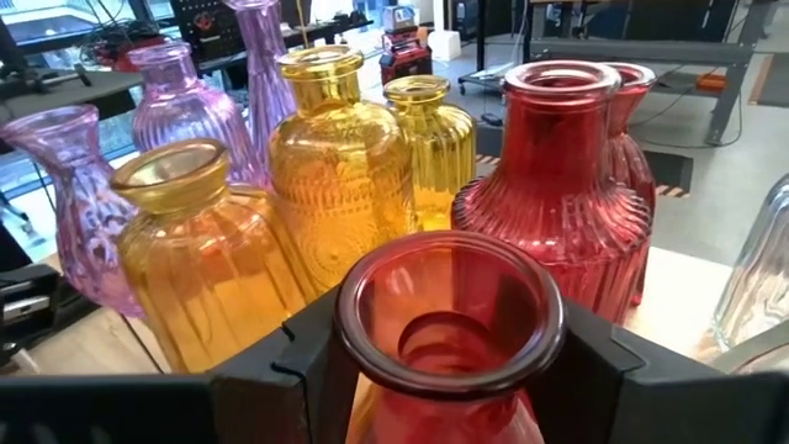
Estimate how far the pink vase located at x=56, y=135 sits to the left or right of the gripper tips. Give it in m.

0.168 m left, roughly.

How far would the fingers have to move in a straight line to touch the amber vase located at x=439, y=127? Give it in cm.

It's 12.6 cm.

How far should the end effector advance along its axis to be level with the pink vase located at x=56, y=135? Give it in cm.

Close to 8.7 cm.

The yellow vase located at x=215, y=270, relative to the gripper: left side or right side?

The answer is left.

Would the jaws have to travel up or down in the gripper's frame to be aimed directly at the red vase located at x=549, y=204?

Shift up.

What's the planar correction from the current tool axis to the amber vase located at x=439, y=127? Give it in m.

It's 0.009 m right and 0.028 m up.

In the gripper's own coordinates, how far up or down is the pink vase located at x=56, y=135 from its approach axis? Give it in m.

It's 0.030 m up.

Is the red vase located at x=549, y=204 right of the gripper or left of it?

My answer: right.

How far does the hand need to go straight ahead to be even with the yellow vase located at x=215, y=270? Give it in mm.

The yellow vase located at x=215, y=270: 17 mm.

